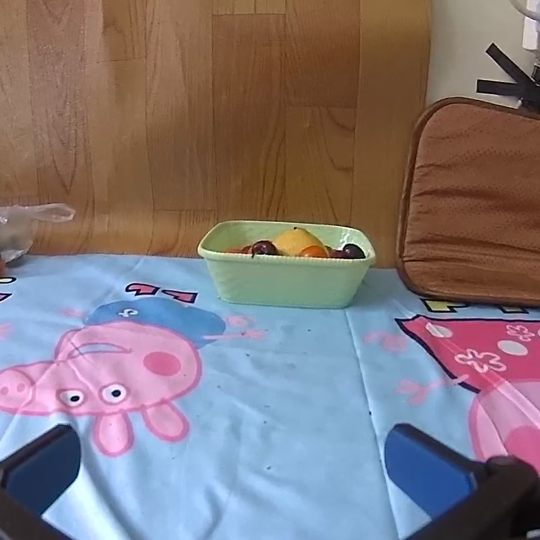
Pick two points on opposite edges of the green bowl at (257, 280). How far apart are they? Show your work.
True size ≈ 15.2 cm
Edges: (204, 260), (368, 268)
Size in the image = √((368 - 204)² + (268 - 260)²) = 164 px
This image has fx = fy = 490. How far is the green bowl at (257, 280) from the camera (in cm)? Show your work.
Distance = focal length × true size / size in the image = 490 × 15.2 / 164 = 45.4 cm
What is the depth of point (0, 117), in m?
0.61
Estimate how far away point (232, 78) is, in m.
0.55
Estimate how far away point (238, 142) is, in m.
0.59
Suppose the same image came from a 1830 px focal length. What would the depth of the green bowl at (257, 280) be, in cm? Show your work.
Distance = focal length × true size / size in the image = 1830 × 15.2 / 164 = 169.6 cm
